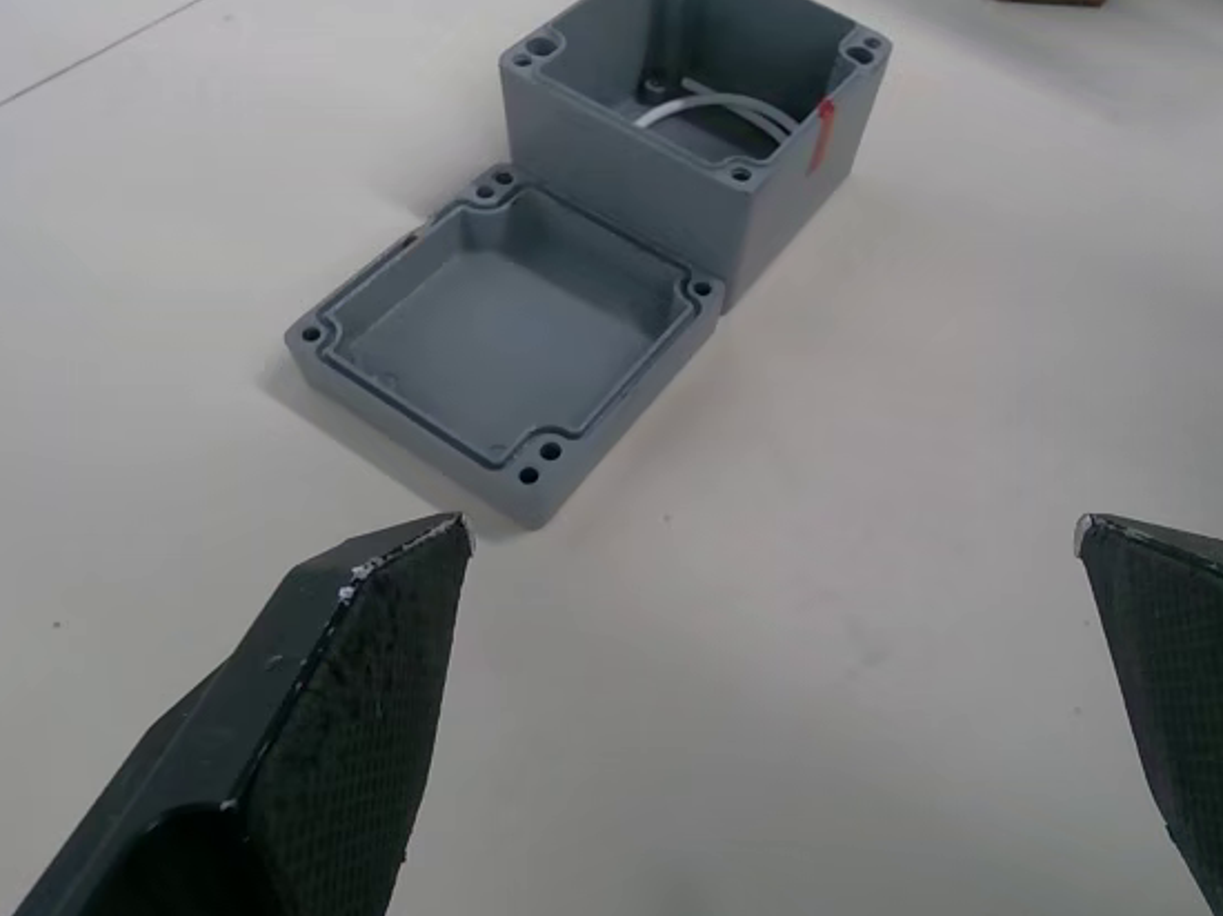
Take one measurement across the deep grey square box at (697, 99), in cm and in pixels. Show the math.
Real size ≈ 8.6 cm
Opposite edges: (567, 12), (833, 190)
Size in pixels = sqrt((833 - 567)^2 + (190 - 12)^2) = 320 px
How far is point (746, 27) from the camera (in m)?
0.247
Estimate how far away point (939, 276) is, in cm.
24.7
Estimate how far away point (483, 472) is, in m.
0.184
